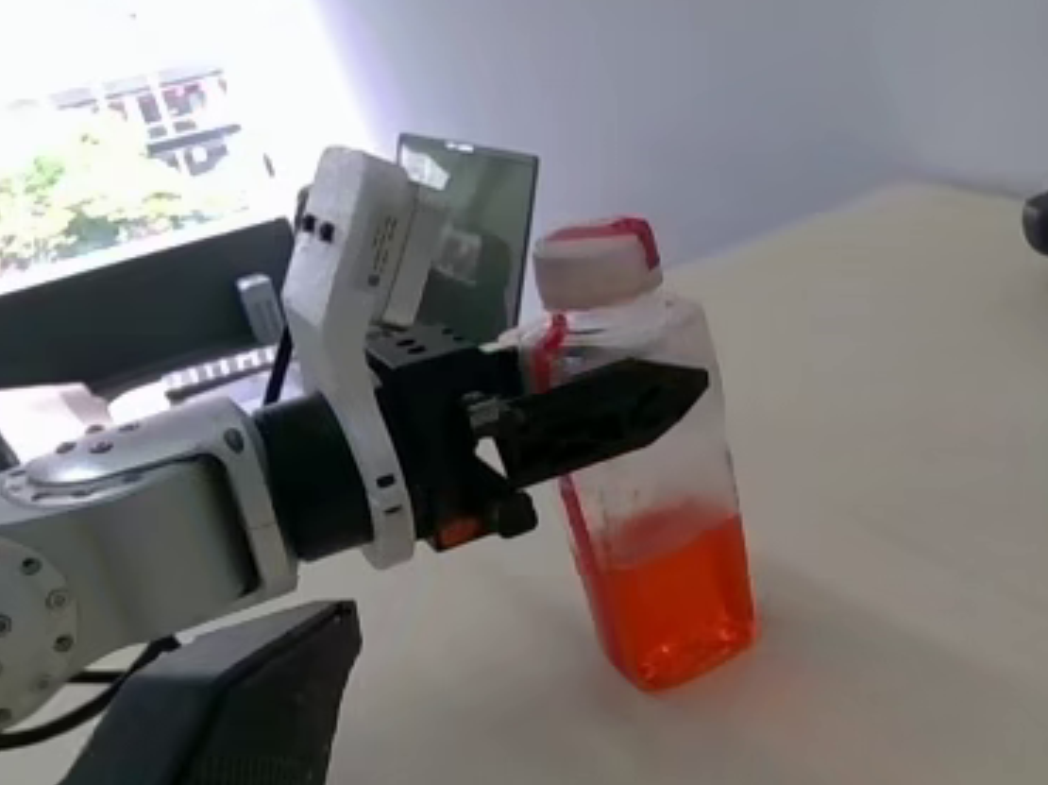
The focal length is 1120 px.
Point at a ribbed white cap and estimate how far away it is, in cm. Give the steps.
Position in the image: (590, 262)
Opposite edges: (535, 276), (657, 252)
Size in pixels = sqrt((657 - 535)^2 + (276 - 252)^2) = 124 px
Physical size: about 3.9 cm
Distance from the camera = focal length * physical size / size in pixels = 1120 * 3.9 / 124 = 35.2 cm
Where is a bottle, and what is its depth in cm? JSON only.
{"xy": [652, 514], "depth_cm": 37.4}
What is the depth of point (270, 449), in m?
0.31
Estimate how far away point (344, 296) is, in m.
0.30
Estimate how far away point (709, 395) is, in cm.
36.6
